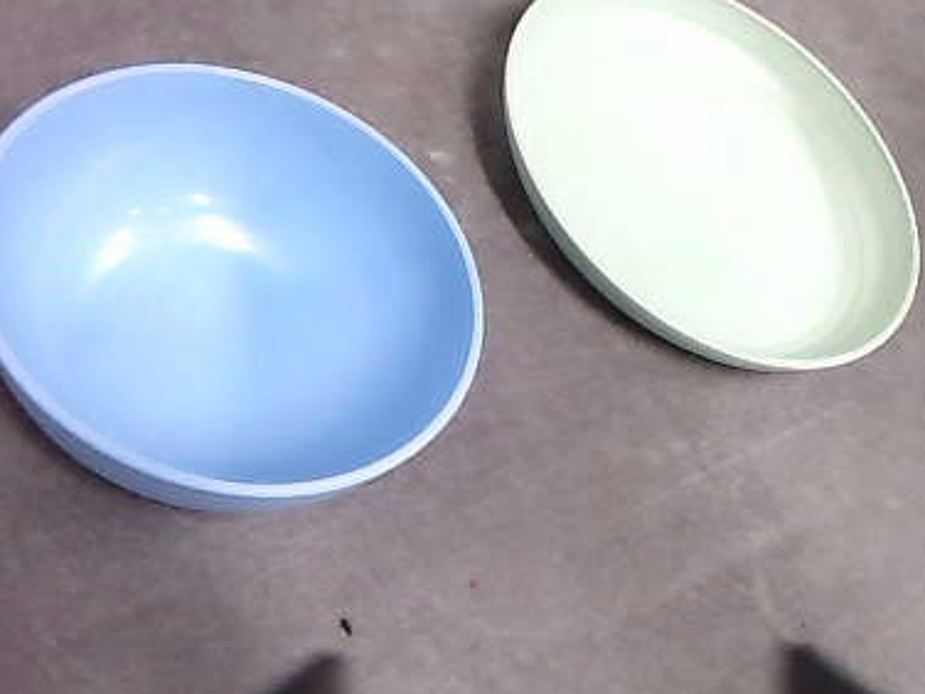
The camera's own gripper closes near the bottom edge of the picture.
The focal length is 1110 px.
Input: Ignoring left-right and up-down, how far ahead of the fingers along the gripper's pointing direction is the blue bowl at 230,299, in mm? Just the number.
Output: 235
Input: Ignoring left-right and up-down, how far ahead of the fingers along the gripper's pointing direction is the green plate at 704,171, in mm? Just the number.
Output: 391
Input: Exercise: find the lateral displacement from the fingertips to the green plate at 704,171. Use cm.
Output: right 5.9
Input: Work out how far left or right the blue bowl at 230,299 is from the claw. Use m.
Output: left 0.106
